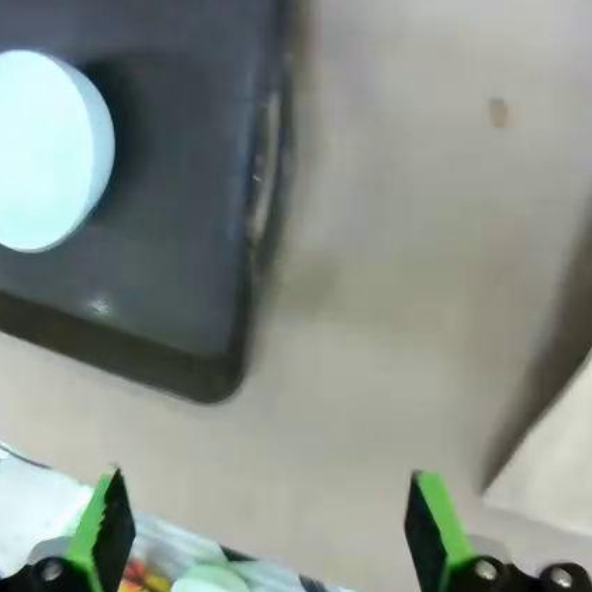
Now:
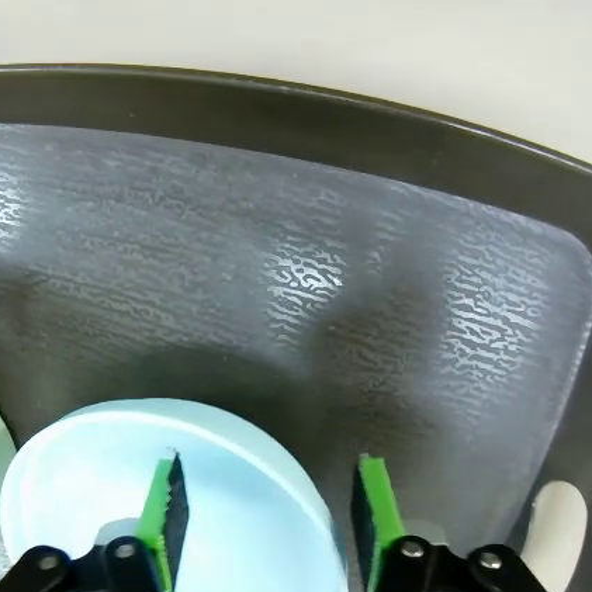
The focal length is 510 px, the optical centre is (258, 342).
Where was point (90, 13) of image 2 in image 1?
out of view
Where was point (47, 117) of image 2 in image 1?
out of view
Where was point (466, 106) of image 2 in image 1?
out of view
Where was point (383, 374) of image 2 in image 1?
[155, 41]
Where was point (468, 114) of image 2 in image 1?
out of view
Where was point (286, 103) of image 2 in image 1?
out of view
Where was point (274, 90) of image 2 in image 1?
out of view
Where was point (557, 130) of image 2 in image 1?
out of view
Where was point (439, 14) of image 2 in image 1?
out of view
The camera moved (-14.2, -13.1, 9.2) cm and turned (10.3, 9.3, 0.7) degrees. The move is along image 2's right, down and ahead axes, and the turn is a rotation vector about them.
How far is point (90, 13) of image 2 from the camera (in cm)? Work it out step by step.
Same point in image 1: out of view, so can't triangulate
Estimated depth: about 15.1 cm
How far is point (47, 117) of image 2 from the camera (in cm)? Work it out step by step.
Same point in image 1: out of view, so can't triangulate
Estimated depth: about 15.8 cm
